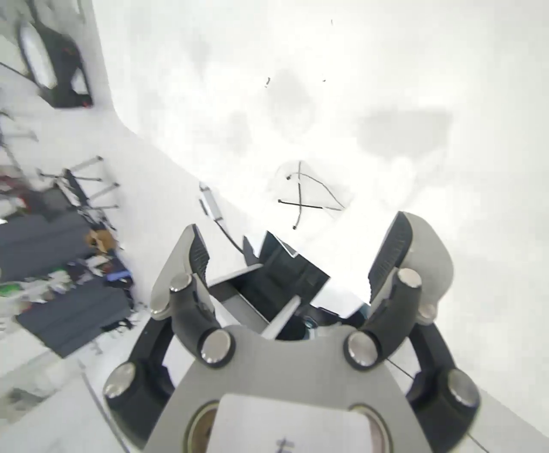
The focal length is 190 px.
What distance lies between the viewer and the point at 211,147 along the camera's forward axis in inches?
13.51

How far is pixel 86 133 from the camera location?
263.5 cm

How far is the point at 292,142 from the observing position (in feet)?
0.823

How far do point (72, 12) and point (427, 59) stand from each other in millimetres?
3184

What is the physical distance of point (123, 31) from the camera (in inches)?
14.37

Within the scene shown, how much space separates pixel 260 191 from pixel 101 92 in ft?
9.220

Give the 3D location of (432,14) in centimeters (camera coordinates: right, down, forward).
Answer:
(10.9, -15.2, 14.6)

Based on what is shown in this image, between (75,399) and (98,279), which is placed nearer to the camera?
(75,399)

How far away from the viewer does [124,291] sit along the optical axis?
413.5cm

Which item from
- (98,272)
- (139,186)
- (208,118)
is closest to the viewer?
(208,118)

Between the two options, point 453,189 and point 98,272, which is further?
point 98,272

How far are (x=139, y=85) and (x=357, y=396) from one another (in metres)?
0.577

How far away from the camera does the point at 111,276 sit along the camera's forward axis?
389.0 centimetres

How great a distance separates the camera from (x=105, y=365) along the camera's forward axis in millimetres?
3282

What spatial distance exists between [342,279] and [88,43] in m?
2.992

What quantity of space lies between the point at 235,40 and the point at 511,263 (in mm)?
384

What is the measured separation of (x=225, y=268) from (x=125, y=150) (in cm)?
178.6

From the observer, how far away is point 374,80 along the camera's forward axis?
0.591ft

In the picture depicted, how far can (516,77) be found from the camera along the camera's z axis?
0.134m

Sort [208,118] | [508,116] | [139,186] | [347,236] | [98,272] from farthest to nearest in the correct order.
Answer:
[98,272] → [139,186] → [208,118] → [347,236] → [508,116]

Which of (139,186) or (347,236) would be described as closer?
(347,236)

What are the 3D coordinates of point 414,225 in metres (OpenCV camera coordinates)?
(0.054, 0.006, 0.083)

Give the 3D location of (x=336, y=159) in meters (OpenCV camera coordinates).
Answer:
(0.054, -0.062, 0.226)
